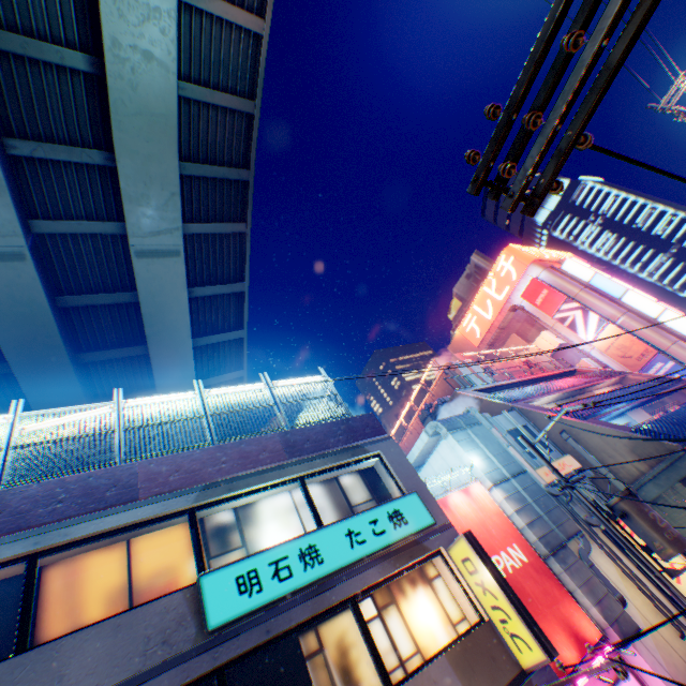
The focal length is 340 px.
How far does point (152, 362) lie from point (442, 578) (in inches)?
665

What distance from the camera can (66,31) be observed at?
11.3 m

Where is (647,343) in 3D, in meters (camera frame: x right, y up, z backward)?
(27.71, -0.05, -31.17)

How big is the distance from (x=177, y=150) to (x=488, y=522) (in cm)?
1771

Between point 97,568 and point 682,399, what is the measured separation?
3564 centimetres

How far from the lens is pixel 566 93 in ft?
7.99

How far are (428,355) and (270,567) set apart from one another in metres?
72.6

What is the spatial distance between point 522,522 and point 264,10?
2115 cm

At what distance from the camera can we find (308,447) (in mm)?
9961

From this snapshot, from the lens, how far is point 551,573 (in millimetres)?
10742

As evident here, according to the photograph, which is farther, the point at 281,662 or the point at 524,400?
the point at 524,400

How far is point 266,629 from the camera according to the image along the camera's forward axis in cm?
642

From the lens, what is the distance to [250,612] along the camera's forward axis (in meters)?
6.48

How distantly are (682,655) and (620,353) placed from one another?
28.6m

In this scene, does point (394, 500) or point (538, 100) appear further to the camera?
point (394, 500)

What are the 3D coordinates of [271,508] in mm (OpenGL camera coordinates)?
(-1849, -4296, -8898)

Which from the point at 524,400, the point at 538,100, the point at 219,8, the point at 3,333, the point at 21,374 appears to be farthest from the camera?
the point at 524,400

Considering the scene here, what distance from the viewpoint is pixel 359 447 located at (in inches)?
416

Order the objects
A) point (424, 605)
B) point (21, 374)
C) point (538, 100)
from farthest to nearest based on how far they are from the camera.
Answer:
1. point (21, 374)
2. point (424, 605)
3. point (538, 100)

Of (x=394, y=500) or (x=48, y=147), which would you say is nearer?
(x=394, y=500)

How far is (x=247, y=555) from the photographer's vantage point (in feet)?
23.7

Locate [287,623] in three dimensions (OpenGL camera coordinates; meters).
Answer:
(-1.06, -5.39, -6.59)

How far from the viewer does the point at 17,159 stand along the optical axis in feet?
41.3
